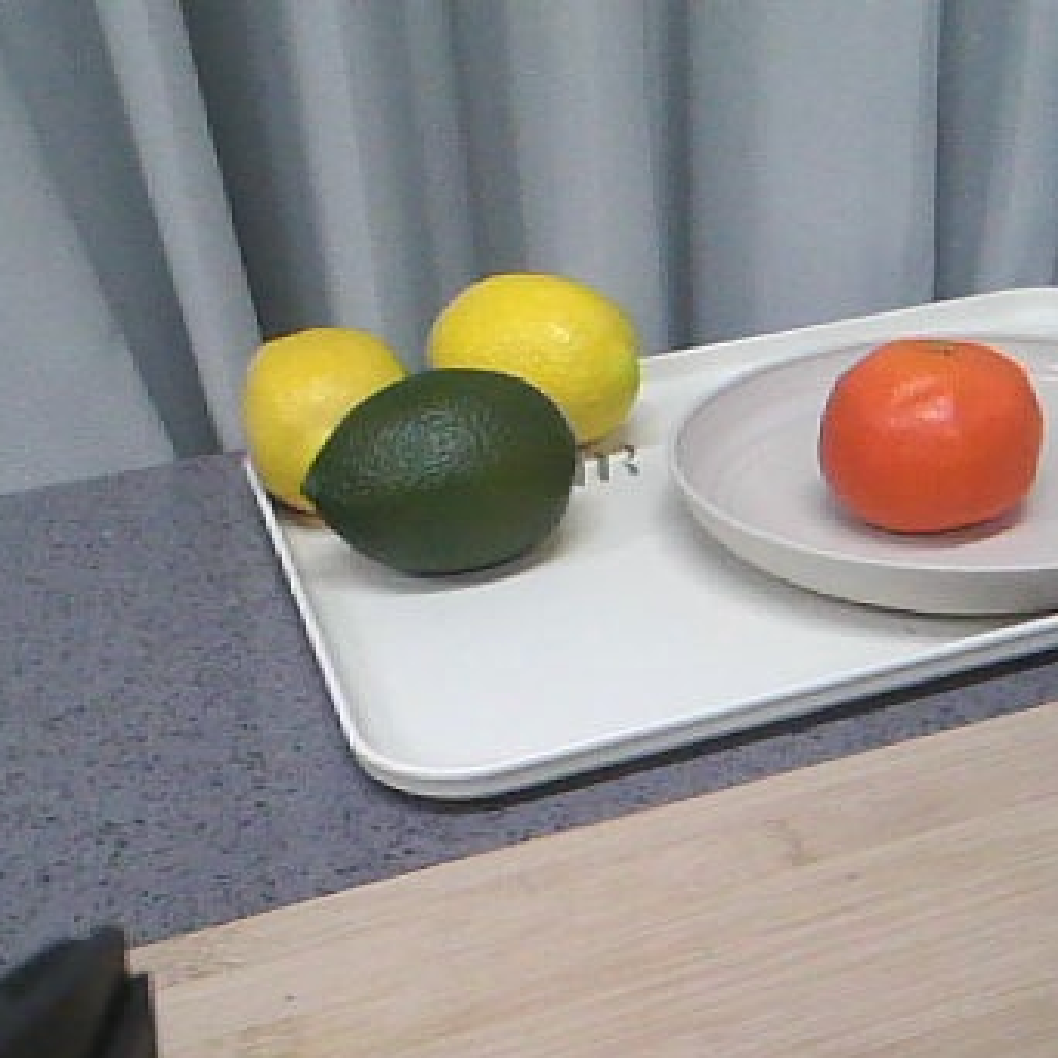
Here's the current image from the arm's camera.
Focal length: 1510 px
Query: Judging by the image, how wide do you think the green lime at pixel (443, 477) is?
Result: 7.4 centimeters
Query: In this picture, how far from the camera is the white tray?
Result: 45.8 centimeters
Query: How far apart are the white tray at pixel (629, 641) and the green lime at pixel (443, 477) in real space, point to point?
Result: 7.6 centimeters
